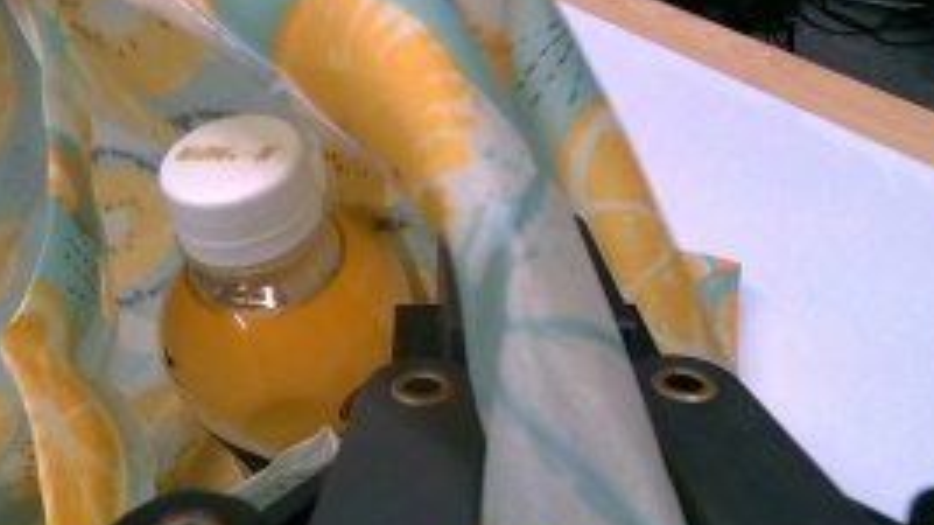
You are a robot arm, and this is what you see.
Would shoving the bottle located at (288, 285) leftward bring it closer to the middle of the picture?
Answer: No
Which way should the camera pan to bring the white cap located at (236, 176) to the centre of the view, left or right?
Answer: Left
